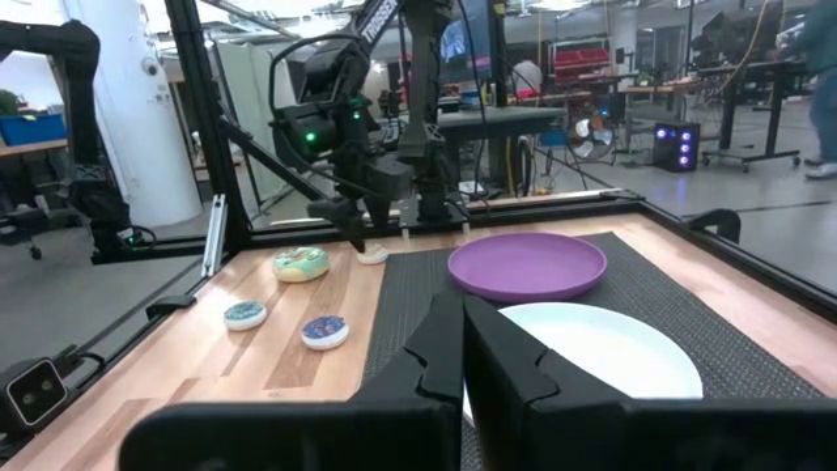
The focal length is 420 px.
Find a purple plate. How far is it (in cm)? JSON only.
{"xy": [530, 267], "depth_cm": 56.0}
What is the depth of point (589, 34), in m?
3.754
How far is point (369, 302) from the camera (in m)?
0.531
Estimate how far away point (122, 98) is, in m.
3.210
